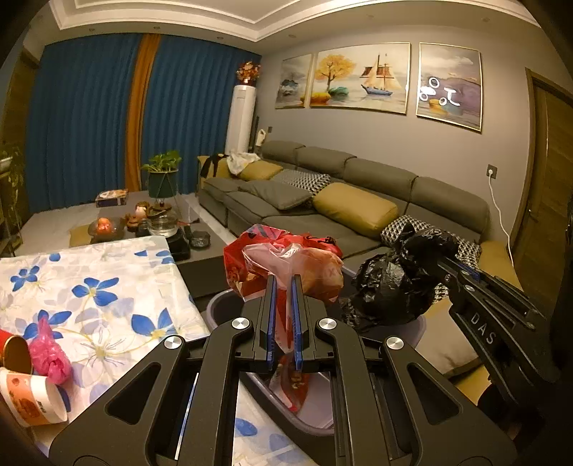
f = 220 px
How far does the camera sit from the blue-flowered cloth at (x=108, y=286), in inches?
11.0 inches
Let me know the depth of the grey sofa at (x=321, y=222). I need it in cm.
156.7 centimeters
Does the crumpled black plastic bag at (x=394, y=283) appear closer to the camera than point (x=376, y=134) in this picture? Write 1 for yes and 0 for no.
1
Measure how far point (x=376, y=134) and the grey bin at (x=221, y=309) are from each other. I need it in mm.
2014 millimeters
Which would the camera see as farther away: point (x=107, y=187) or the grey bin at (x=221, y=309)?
point (x=107, y=187)
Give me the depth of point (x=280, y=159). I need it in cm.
250.0 centimeters
